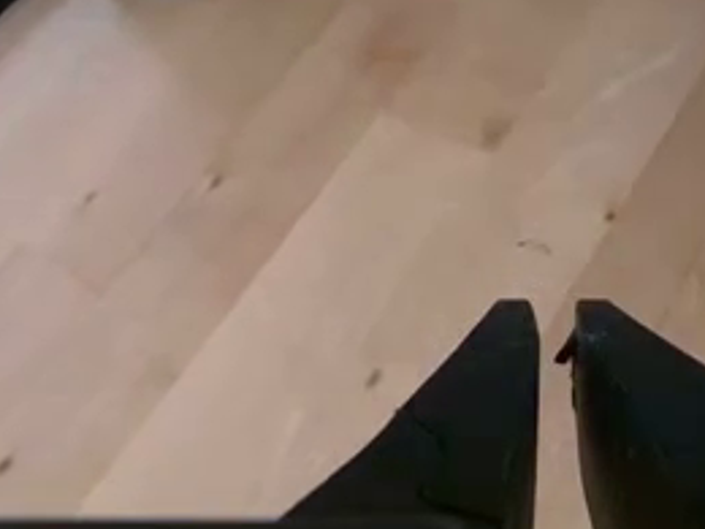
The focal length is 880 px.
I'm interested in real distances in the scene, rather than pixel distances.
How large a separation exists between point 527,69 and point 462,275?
0.082m

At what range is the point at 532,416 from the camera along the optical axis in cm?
8.0

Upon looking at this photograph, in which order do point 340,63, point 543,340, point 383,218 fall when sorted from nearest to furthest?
point 543,340, point 383,218, point 340,63

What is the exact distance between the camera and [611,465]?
0.275 ft

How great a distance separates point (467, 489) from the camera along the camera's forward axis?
6.2 cm

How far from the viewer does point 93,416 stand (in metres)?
0.287

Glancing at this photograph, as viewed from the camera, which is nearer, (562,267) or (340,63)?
(562,267)

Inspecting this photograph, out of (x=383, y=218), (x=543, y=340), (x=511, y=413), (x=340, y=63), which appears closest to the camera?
(x=511, y=413)

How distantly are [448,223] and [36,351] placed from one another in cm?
14.4

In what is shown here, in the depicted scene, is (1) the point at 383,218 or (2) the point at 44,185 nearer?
(1) the point at 383,218

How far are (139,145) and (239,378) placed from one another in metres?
0.114

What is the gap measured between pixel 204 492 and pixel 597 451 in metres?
0.189

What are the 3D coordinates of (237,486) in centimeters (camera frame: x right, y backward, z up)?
(-3.1, -25.8, -6.2)

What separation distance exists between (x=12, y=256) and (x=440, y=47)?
0.173 meters

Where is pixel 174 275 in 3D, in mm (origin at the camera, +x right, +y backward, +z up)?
(-58, -304, -3)

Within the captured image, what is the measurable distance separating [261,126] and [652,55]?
0.141 metres

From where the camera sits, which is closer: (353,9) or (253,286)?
(253,286)

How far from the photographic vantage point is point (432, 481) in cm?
6.4

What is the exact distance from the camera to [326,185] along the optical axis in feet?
0.986

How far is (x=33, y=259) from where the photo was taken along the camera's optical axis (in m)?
0.331

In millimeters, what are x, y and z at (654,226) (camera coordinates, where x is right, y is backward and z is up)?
(90, -251, 11)

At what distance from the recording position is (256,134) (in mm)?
325

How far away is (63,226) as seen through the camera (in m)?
0.335
